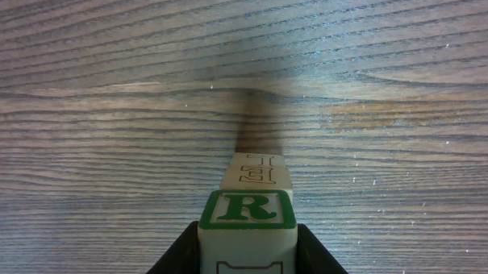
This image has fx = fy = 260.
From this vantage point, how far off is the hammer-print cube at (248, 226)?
About 3 inches
